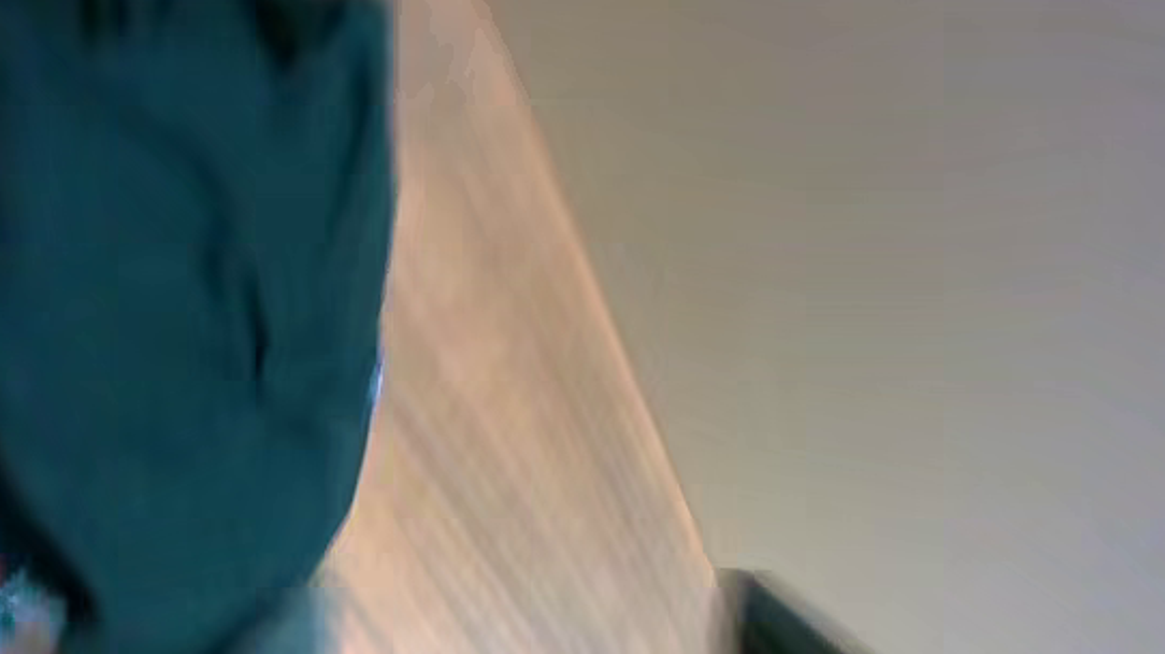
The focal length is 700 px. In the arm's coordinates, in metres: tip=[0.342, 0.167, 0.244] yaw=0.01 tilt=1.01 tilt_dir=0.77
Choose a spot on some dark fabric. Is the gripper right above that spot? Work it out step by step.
Dark fabric: pixel (117, 153)
Spot straight below the gripper: (10, 512)
Gap right in the image ~ 0.023 m
Gap up in the image ~ 0.155 m
Image right, in the arm's axes = (cos(yaw), sin(yaw)) = (cos(0.01), sin(0.01)) = (1.000, 0.010)
Image up, in the arm's axes = (-sin(yaw), cos(yaw)) = (-0.010, 1.000)
Move = gap right * image right + gap up * image up = 0.023 * (1.000, 0.010) + 0.155 * (-0.010, 1.000) = (0.021, 0.155) m
New position = tip + move = (0.342, 0.167) + (0.021, 0.155) = (0.363, 0.322) m
Length of the move = sqrt(0.021**2 + 0.155**2) = 0.156 m
Lined up (within 0.02 m)? 0.156 >= 0.02, so no
